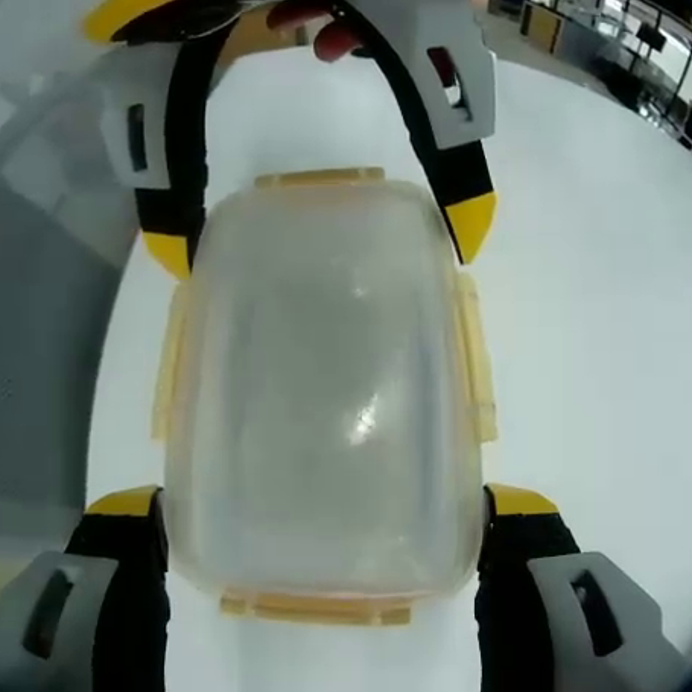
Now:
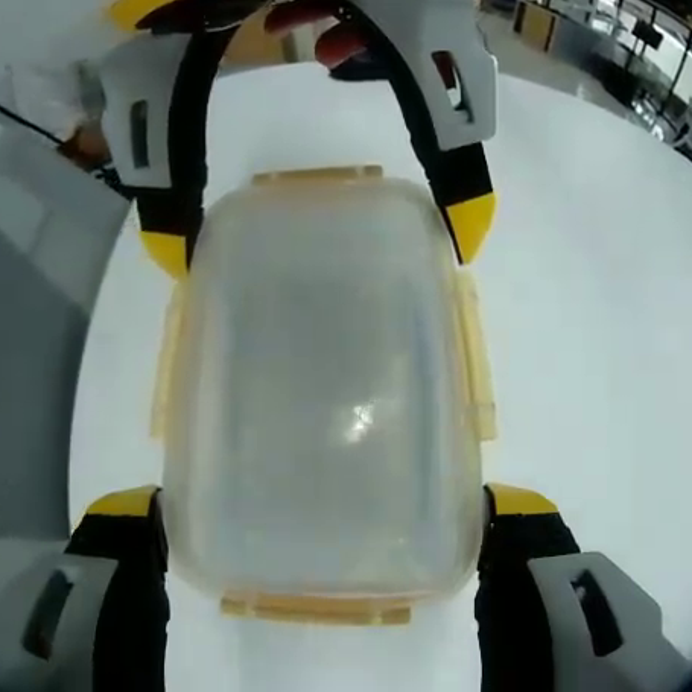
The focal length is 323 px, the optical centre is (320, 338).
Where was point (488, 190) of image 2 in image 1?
on the gripper
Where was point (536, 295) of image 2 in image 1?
[519, 192]
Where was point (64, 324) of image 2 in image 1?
[118, 217]
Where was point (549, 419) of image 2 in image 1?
[543, 272]
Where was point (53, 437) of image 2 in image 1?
[92, 310]
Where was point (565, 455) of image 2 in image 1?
[562, 302]
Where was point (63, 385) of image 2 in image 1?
[110, 266]
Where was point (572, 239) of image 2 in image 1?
[550, 165]
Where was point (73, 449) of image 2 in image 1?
[115, 310]
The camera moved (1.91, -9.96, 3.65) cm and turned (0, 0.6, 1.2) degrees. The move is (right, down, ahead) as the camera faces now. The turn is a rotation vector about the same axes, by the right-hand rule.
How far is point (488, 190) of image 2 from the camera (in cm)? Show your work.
In image 1: it moves with the camera, so can't triangulate
Estimated depth ≈ 10.4 cm
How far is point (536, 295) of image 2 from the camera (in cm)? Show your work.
In image 1: (519, 192)
Lens distortion: too large to triangulate
Estimated depth ≈ 18.3 cm
